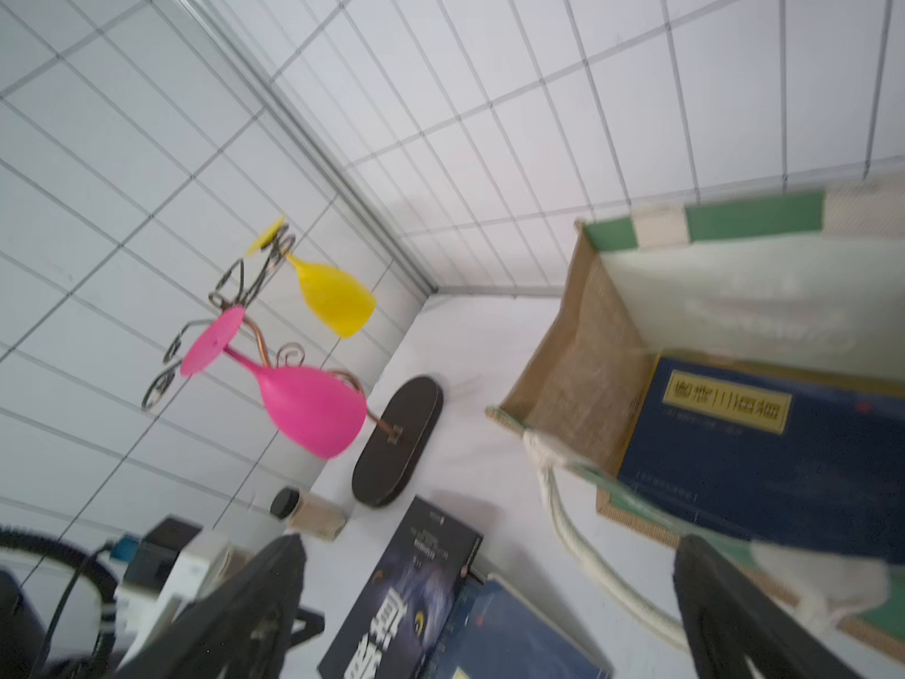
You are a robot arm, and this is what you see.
Estimate how much forward motion is left before the fingertips come level with the dark book at [399, 614].
a) 19 centimetres
b) 10 centimetres
Answer:
a
How far away along the pointing direction is the blue book at [508, 642] from the gripper fingertips?
a) 8 centimetres
b) 4 centimetres
c) 14 centimetres
Answer:
c
How far does the navy book at [806, 465] sit from the gripper fingertips?
a) 61 centimetres
b) 31 centimetres
Answer:
b
